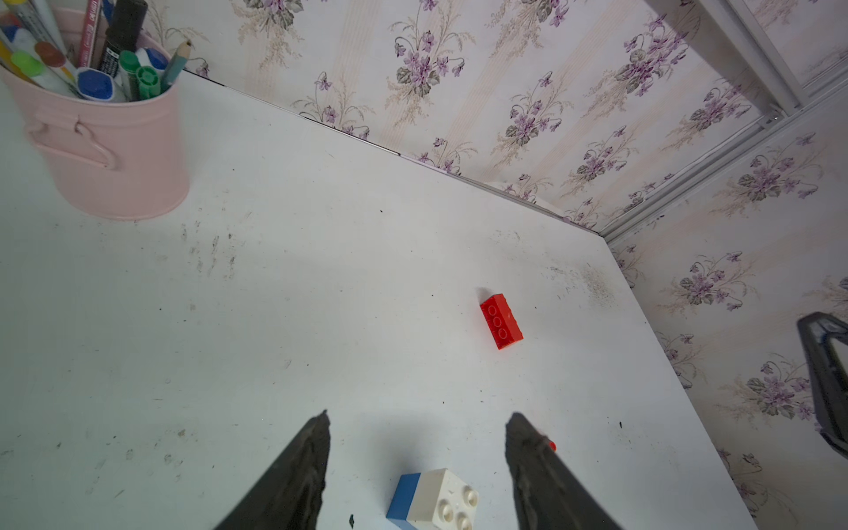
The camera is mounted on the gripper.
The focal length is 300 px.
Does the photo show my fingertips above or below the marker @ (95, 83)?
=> Below.
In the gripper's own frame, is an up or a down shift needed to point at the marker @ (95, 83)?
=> up
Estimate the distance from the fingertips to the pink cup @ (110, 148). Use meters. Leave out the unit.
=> 0.284
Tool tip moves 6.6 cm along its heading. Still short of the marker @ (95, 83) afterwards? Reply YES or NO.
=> YES.
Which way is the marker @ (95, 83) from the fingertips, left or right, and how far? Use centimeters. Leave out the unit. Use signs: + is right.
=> -20.6
